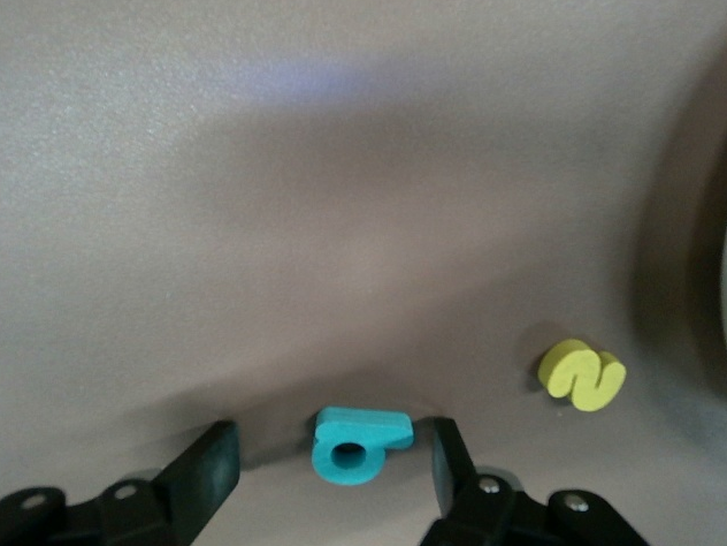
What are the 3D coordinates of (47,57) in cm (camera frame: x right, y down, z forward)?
(-7.9, -5.4, 11.2)

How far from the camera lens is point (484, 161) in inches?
4.97

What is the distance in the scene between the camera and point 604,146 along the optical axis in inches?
5.00

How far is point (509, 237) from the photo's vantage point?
5.24 inches

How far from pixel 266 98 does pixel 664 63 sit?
11.0 centimetres

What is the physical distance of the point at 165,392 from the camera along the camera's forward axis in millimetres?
140

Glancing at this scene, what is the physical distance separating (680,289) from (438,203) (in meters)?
0.085

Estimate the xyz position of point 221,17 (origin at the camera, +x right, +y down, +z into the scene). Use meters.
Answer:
(-0.036, -0.064, 0.112)

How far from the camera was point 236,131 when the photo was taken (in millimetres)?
120

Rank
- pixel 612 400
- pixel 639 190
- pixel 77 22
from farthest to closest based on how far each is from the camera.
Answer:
pixel 612 400, pixel 639 190, pixel 77 22

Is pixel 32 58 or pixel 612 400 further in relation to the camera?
pixel 612 400

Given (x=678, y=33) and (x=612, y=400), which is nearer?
(x=678, y=33)

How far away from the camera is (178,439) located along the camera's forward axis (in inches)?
5.73

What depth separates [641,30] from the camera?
11.9 cm

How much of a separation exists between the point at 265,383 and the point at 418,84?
10.0 cm

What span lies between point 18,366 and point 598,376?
0.592ft

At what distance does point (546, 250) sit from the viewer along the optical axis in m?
0.135

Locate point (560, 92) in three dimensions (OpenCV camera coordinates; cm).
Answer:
(5.5, -5.0, 12.2)

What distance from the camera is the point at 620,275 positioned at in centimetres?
13.8

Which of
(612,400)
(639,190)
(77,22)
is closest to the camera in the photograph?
(77,22)

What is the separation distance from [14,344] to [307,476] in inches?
3.94

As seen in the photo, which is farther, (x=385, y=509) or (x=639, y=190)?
(x=385, y=509)

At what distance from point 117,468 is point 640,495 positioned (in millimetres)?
188
